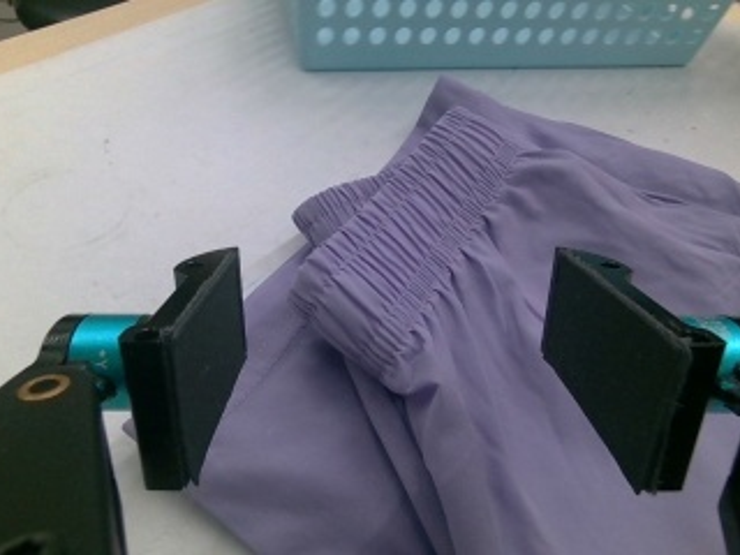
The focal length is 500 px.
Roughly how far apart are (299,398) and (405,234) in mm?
66

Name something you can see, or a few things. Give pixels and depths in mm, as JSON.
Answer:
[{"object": "waistband", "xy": [417, 253], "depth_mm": 173}]

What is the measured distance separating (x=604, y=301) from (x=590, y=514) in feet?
0.30

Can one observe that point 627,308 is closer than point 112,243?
Yes

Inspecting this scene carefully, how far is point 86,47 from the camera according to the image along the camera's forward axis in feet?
0.97

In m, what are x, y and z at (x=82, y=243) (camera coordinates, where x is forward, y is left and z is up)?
(0.195, 0.115, 0.013)

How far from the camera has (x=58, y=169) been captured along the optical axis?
0.726 feet

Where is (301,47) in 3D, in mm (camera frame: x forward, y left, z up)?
(291, 40, 135)

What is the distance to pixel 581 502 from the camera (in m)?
0.15

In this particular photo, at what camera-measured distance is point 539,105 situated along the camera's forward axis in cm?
30.3

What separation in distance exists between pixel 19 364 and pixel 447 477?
5.50 inches

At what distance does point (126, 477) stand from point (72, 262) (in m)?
0.10

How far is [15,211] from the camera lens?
0.663 feet

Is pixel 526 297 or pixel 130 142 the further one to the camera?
pixel 130 142

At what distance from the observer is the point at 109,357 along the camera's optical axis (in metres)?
0.07

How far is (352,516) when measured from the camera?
0.438 feet

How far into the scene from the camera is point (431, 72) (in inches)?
12.33

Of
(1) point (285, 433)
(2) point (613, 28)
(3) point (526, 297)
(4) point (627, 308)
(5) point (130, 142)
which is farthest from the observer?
(2) point (613, 28)
